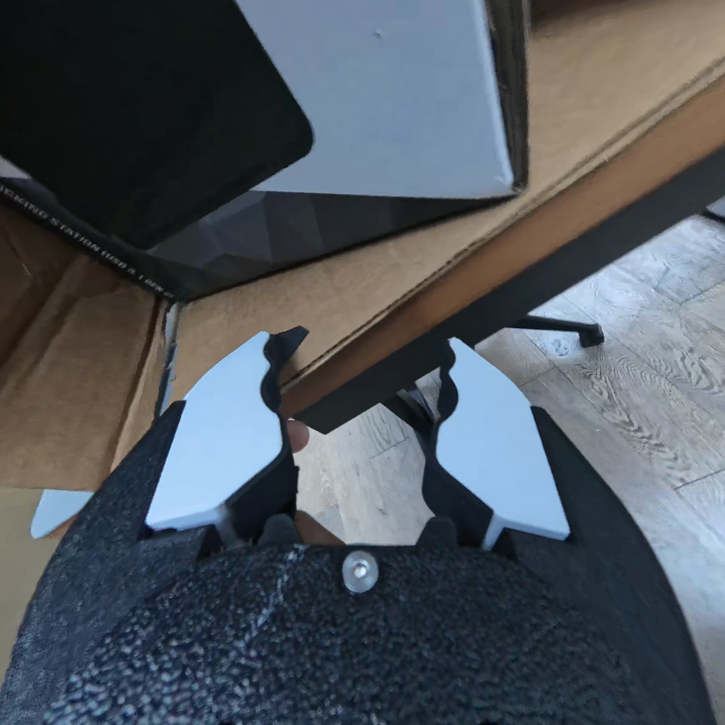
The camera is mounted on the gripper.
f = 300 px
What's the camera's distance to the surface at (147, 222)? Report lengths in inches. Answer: About 5.9 inches.
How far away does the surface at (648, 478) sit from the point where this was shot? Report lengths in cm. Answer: About 68.8 centimetres.
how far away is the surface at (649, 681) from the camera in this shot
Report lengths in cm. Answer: About 4.2 centimetres.
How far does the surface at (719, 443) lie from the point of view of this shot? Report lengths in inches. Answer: About 25.8 inches.
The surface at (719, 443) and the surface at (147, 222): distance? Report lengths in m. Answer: About 1.041 metres.
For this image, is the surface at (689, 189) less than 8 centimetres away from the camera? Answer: No.
